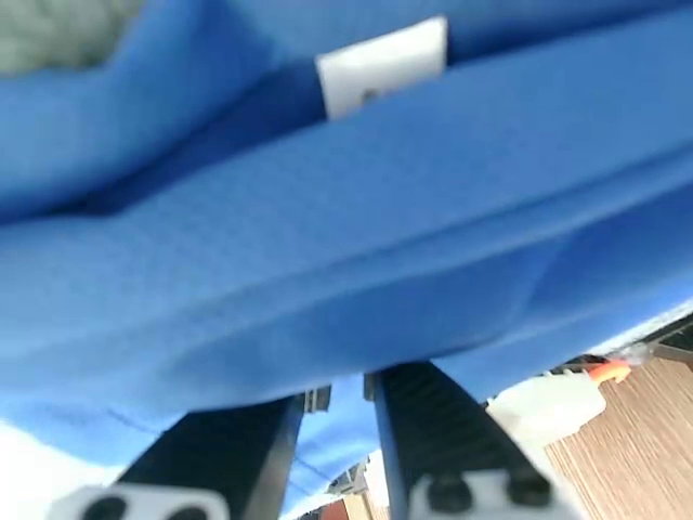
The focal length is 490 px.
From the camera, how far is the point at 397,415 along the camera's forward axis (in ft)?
0.315

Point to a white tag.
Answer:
[381,65]

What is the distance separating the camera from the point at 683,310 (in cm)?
20.8

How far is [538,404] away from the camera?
19.1cm

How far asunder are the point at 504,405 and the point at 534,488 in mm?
127

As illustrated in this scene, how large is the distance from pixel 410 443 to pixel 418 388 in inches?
0.74

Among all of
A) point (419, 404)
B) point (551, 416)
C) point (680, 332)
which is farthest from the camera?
point (680, 332)

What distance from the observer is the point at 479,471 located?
8.0 cm

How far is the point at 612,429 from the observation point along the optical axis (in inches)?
14.41

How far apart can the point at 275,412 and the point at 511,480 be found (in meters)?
0.047

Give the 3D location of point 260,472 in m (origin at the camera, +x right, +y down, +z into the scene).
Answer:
(-0.014, 0.035, 0.083)

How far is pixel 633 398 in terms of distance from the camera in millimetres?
364

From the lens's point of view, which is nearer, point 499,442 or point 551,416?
point 499,442

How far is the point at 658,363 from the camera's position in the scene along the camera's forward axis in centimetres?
35.8

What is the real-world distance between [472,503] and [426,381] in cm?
3.5

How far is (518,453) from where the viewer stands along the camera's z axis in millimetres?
85

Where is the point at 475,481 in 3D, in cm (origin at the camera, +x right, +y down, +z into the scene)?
(2.1, 3.5, 7.8)
